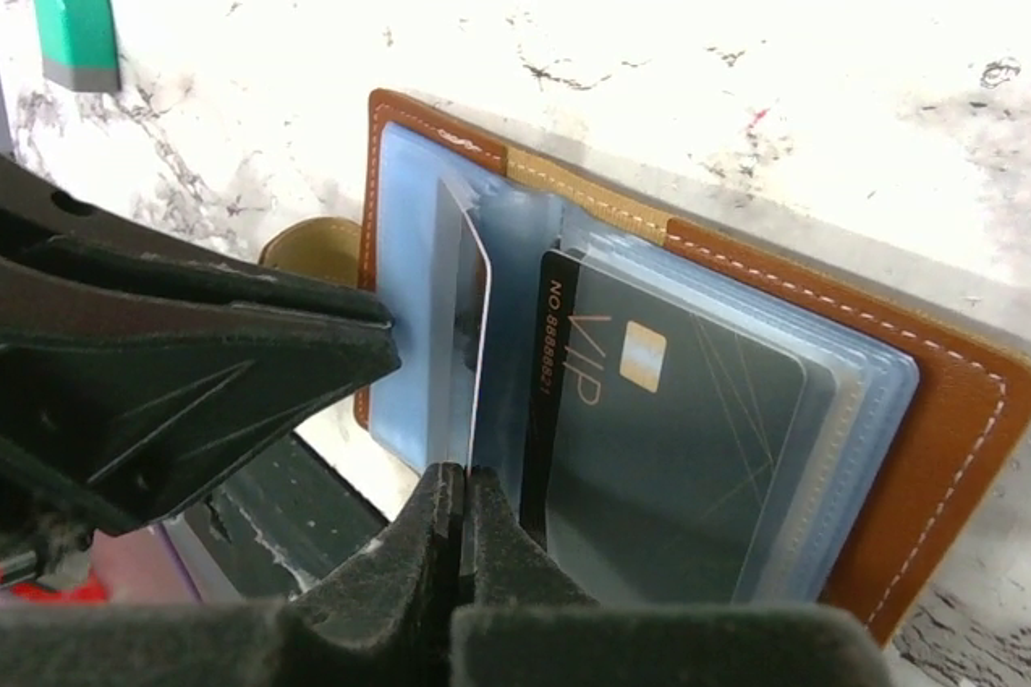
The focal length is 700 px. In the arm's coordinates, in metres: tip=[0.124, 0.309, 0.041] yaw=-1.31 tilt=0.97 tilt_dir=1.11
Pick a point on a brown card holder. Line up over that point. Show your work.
Brown card holder: pixel (976, 401)
Spot straight below the gripper: (532, 458)
Error right in the image: about 0.082 m
Error up in the image: about 0.032 m
Image right, in the arm's axes = (cos(yaw), sin(yaw)) = (cos(-1.31), sin(-1.31)) = (0.258, -0.966)
Image up, in the arm's axes = (-sin(yaw), cos(yaw)) = (0.966, 0.258)
Move = error right * image right + error up * image up = 0.082 * (0.258, -0.966) + 0.032 * (0.966, 0.258) = (0.052, -0.071) m
New position = tip + move = (0.124, 0.309) + (0.052, -0.071) = (0.176, 0.238) m
Distance to move = sqrt(0.052^2 + (-0.071)^2) = 0.088 m
Lined up before the move (within 0.02 m)? 0.088 >= 0.02, so no
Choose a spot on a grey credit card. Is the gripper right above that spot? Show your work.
Grey credit card: pixel (667, 396)
Spot straight below the gripper: (532, 458)
Error right in the image: about 0.035 m
Error up in the image: about 0.023 m
Image right, in the arm's axes = (cos(yaw), sin(yaw)) = (cos(-1.31), sin(-1.31)) = (0.258, -0.966)
Image up, in the arm's axes = (-sin(yaw), cos(yaw)) = (0.966, 0.258)
Move = error right * image right + error up * image up = 0.035 * (0.258, -0.966) + 0.023 * (0.966, 0.258) = (0.031, -0.028) m
New position = tip + move = (0.124, 0.309) + (0.031, -0.028) = (0.155, 0.281) m
Distance to move = sqrt(0.031^2 + (-0.028)^2) = 0.042 m
Lined up (within 0.02 m)? 0.042 >= 0.02, so no
